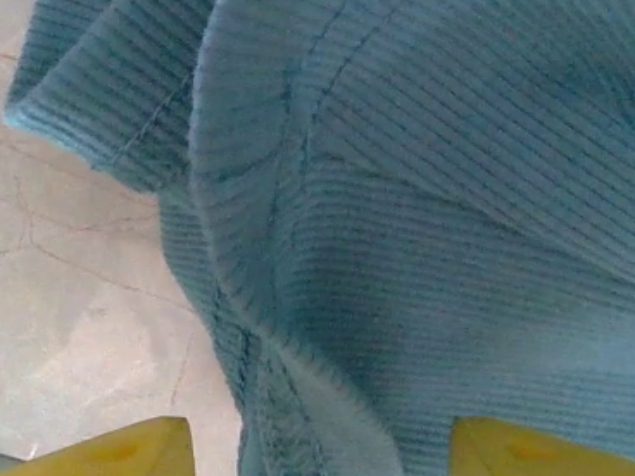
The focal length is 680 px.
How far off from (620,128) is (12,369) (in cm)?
11.4

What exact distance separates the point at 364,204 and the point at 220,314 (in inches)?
1.18

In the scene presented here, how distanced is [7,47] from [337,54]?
0.140 feet

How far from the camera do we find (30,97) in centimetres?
7.9

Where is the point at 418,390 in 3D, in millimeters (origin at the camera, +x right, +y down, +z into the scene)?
(17, 25, 114)

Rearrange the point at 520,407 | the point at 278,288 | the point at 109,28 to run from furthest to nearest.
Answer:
the point at 520,407 → the point at 278,288 → the point at 109,28

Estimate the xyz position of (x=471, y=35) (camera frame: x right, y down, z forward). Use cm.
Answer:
(1.8, -2.4, 7.9)

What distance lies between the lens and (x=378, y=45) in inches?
3.13

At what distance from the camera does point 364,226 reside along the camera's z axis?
0.096 metres

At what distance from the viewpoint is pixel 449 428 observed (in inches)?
4.70

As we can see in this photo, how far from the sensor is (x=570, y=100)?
0.278 feet

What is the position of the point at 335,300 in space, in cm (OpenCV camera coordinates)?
(0.3, 0.9, 10.2)

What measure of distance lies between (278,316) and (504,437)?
34 mm

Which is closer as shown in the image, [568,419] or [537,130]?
[537,130]

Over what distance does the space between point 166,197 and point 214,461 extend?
0.257ft

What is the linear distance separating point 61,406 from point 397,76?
99 mm

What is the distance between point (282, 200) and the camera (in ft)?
0.292

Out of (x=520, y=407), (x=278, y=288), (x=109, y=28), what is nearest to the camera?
(x=109, y=28)

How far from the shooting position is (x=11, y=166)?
0.098 m

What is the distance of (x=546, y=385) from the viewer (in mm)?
116

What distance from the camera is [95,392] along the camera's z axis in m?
0.135

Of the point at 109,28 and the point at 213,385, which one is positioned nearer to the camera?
the point at 109,28

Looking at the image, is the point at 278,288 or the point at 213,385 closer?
the point at 278,288
